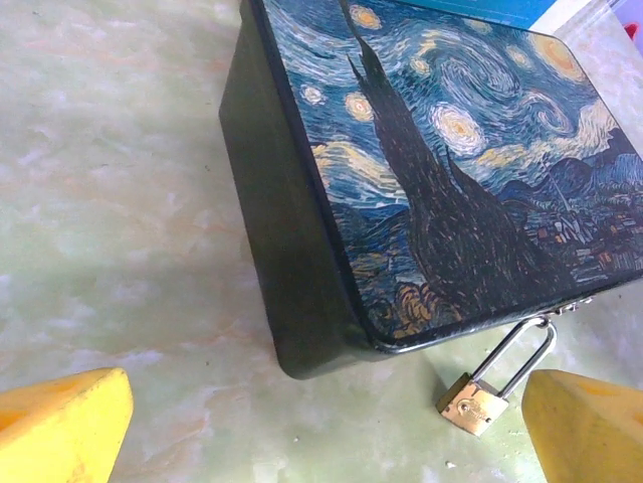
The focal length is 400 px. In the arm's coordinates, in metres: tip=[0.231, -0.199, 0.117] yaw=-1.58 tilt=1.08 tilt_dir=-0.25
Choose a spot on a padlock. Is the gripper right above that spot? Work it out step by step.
Padlock: pixel (472, 403)
Where the gripper would land: (233, 409)
Offset right in the picture: about 0.120 m
Offset up in the picture: about 0.008 m
Picture right, in the arm's axes = (cos(yaw), sin(yaw)) = (cos(-1.58), sin(-1.58)) = (-0.009, -1.000)
Picture up, in the arm's axes = (-sin(yaw), cos(yaw)) = (1.000, -0.009)
Move = offset right * picture right + offset up * picture up = 0.120 * (-0.009, -1.000) + 0.008 * (1.000, -0.009) = (0.007, -0.120) m
Target = tip + move = (0.231, -0.199) + (0.007, -0.120) = (0.238, -0.319) m
Distance to move = sqrt(0.007^2 + (-0.120)^2) = 0.120 m
Lined up (within 0.02 m)? 0.120 >= 0.02, so no
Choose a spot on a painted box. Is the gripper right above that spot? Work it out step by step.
Painted box: pixel (452, 181)
Where the gripper would land: (233, 409)
Offset right in the picture: about 0.065 m
Offset up in the picture: about 0.088 m
Picture right, in the arm's axes = (cos(yaw), sin(yaw)) = (cos(-1.58), sin(-1.58)) = (-0.009, -1.000)
Picture up, in the arm's axes = (-sin(yaw), cos(yaw)) = (1.000, -0.009)
Move = offset right * picture right + offset up * picture up = 0.065 * (-0.009, -1.000) + 0.088 * (1.000, -0.009) = (0.087, -0.066) m
Target = tip + move = (0.231, -0.199) + (0.087, -0.066) = (0.318, -0.265) m
Distance to move = sqrt(0.087^2 + (-0.066)^2) = 0.109 m
Lined up (within 0.02 m)? 0.109 >= 0.02, so no
